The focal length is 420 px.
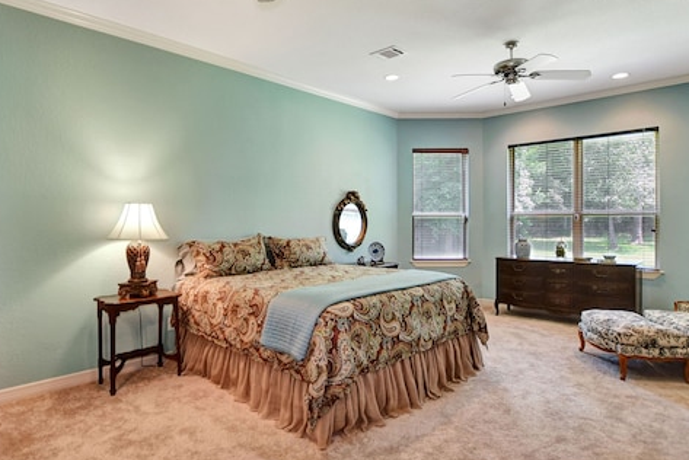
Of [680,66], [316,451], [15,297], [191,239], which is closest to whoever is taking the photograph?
[316,451]

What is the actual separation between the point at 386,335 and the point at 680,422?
187 cm

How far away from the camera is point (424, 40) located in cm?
366

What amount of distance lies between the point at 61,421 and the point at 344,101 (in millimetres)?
4471

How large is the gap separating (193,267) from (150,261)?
36 centimetres

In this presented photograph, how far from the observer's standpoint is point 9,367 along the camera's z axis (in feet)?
9.05

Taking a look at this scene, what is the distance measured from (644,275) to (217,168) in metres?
4.94

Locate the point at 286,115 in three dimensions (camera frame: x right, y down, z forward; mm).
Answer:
(-680, -1312, 4719)

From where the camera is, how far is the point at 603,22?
344cm

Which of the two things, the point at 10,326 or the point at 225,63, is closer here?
the point at 10,326

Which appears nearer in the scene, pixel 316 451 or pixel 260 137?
pixel 316 451

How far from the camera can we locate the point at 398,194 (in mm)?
6451

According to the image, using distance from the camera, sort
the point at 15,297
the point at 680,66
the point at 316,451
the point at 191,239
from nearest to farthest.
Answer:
the point at 316,451
the point at 15,297
the point at 191,239
the point at 680,66

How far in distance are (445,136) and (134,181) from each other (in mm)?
4556

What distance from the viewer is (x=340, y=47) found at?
3.78 m

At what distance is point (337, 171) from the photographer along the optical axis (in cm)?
543

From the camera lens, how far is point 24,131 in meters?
2.77

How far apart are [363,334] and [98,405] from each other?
1.86 metres

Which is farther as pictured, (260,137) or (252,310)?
(260,137)

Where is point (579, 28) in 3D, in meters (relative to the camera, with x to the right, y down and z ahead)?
(1.87, -1.64, 3.53)

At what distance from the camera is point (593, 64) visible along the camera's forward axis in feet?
14.6

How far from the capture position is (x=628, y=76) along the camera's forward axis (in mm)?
4878

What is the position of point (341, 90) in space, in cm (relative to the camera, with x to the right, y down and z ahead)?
(-6, -174, 520)
